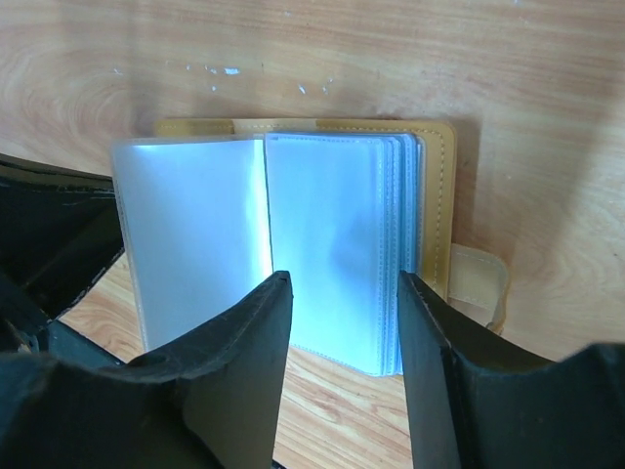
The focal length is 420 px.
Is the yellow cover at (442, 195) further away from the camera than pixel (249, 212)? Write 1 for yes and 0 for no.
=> 0
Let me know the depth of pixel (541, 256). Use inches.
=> 5.5 inches
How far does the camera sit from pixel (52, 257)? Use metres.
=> 0.182 metres
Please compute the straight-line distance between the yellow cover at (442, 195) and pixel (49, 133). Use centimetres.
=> 25.8 centimetres
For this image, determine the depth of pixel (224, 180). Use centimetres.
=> 16.8 centimetres
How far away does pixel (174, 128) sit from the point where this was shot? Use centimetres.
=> 21.7 centimetres
